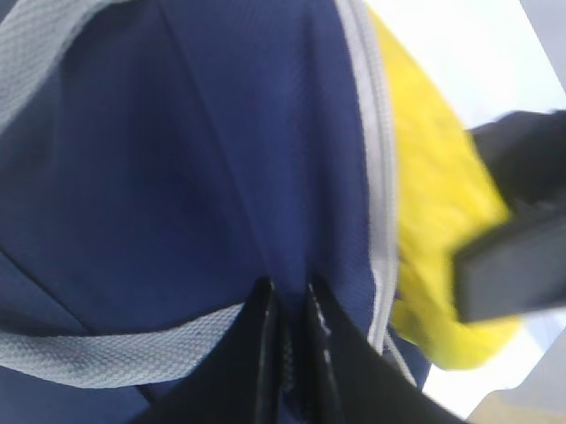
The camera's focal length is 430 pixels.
| measured depth of the spot at pixel (464, 394) (millimetres) | 455 |
| nearest to cam (the spot at pixel (455, 394)|the spot at pixel (343, 355)) | spot at pixel (343, 355) |
| the spot at pixel (173, 405) depth estimate (millimetres) | 64 |
| sensor-to-spot at pixel (350, 368) distance (millimetres) | 75 |
| nearer item, the spot at pixel (492, 382) vs the spot at pixel (546, 15) | spot at pixel (492, 382) |
